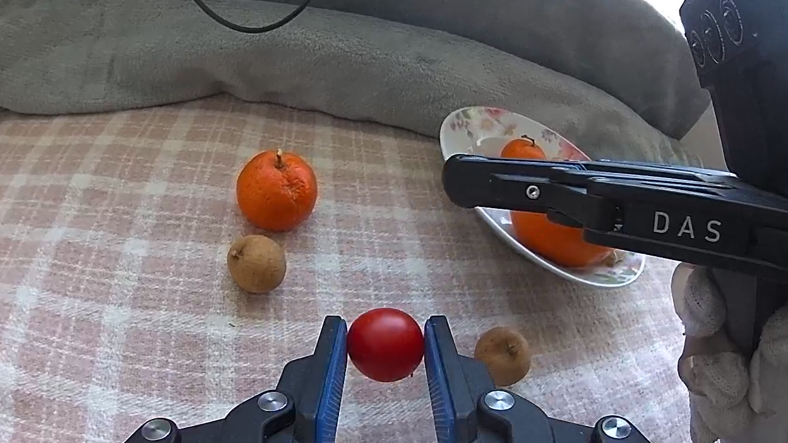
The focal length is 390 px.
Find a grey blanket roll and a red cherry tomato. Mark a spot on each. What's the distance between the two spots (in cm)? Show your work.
Grey blanket roll: pixel (377, 62), depth ≈ 25.2 cm
Red cherry tomato: pixel (384, 339), depth ≈ 11.7 cm
Gap across the image ≈ 14.9 cm
Depth gap = 25.2 - 11.7 = 13.5 cm
Straight-line distance = √(gap across the image² + depth gap²) = √(14.9² + 13.5²) = 20.1 cm
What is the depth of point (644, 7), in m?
0.28
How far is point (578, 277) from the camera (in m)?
0.20
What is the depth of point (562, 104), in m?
0.33
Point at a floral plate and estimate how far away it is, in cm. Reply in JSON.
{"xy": [479, 131], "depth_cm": 29.2}
